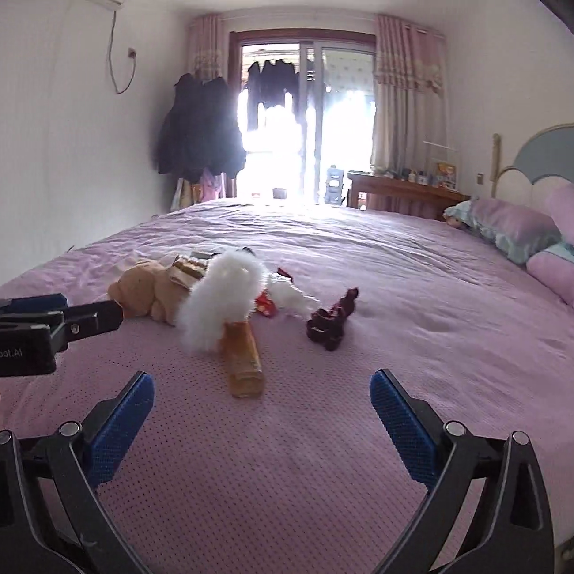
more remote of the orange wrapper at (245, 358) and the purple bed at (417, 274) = purple bed
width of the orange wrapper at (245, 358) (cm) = 3.2
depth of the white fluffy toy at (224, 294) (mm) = 270
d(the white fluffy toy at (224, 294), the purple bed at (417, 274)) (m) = 0.457
